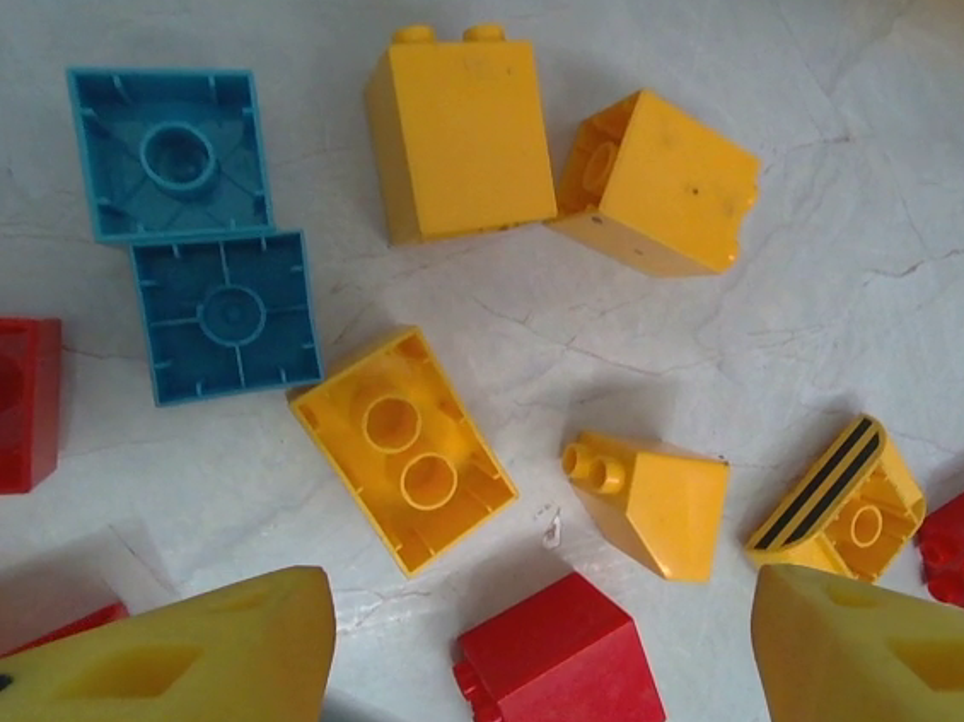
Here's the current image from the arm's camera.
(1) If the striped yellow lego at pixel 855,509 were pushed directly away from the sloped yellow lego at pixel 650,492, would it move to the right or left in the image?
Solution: Right.
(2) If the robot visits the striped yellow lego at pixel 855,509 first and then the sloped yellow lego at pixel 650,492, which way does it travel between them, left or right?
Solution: Left.
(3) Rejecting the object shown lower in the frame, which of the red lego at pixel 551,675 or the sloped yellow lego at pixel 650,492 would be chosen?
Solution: The sloped yellow lego.
